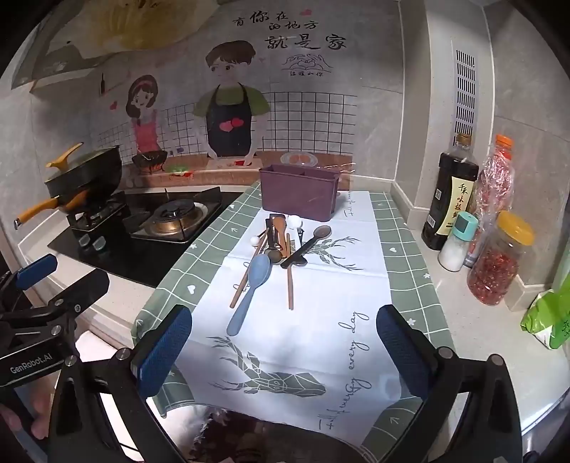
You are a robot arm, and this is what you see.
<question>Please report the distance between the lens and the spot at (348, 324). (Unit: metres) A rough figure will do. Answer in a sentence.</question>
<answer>It's about 0.28 m away.</answer>
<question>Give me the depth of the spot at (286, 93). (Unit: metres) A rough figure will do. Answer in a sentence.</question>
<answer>It's roughly 0.54 m from the lens.</answer>
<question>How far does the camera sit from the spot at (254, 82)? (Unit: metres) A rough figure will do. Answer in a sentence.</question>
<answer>I'd say 0.54 m.</answer>
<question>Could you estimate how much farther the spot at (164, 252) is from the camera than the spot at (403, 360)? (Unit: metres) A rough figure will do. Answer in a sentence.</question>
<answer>The gap is 0.35 m.</answer>
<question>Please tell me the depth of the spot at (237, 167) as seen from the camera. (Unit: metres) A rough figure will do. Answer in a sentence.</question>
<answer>That's 0.71 m.</answer>
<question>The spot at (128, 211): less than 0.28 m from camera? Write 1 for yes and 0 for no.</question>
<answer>0</answer>
